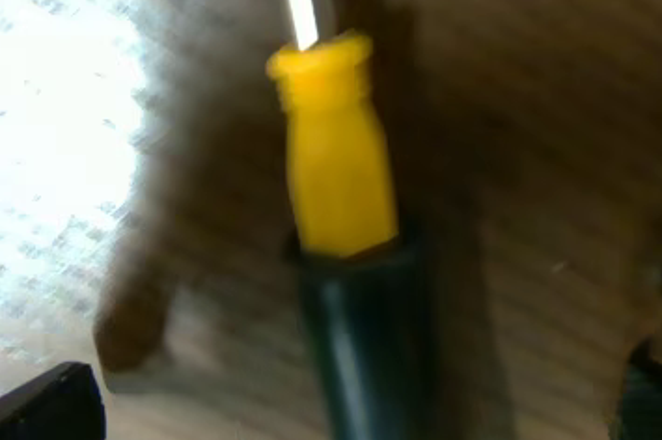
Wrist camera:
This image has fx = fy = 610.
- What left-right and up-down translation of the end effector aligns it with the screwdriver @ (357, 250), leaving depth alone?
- right by 1 mm; up by 33 mm
